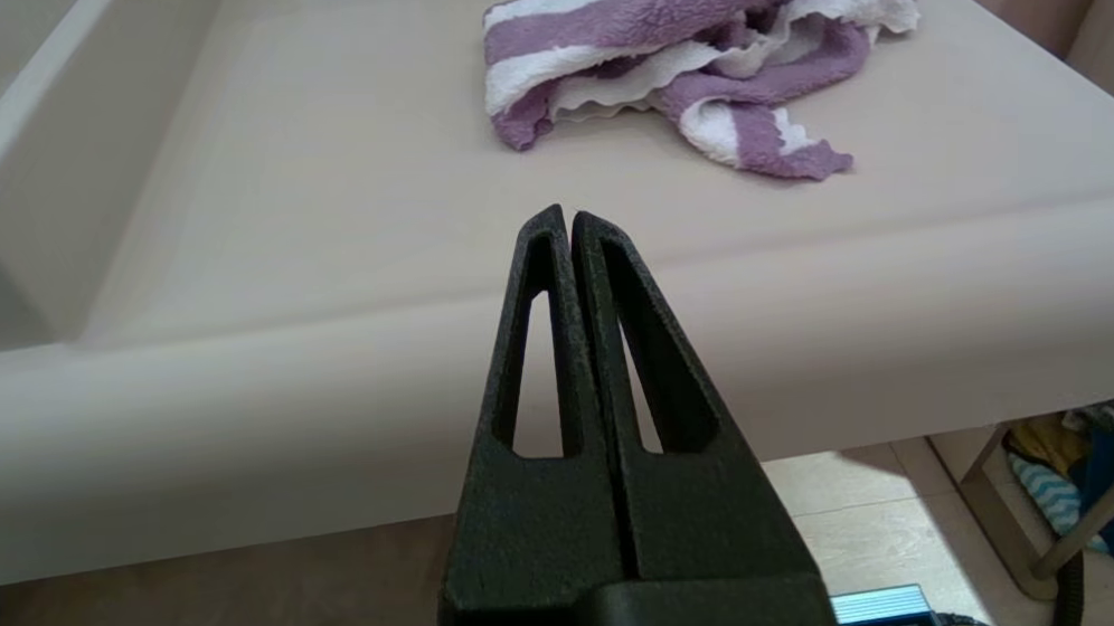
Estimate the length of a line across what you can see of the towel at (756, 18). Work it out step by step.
Real size ≈ 18.4 cm
Opposite edges: (483, 18), (918, 18)
Size in pixels = 918 − 483 = 435 px
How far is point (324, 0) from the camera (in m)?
0.37
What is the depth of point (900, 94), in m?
0.28
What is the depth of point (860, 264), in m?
0.22
